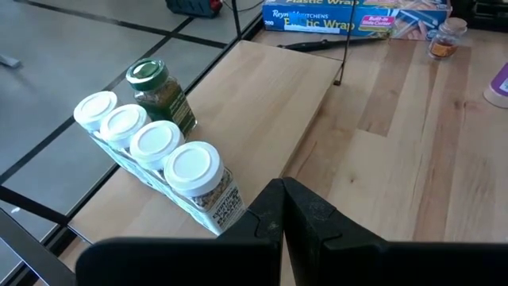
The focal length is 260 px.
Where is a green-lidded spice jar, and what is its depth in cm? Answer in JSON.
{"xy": [159, 95], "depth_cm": 29.0}
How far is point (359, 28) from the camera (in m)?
0.51
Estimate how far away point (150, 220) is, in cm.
29.4
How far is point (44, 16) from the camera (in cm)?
278.2
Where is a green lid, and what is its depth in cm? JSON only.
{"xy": [147, 75], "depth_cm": 27.6}
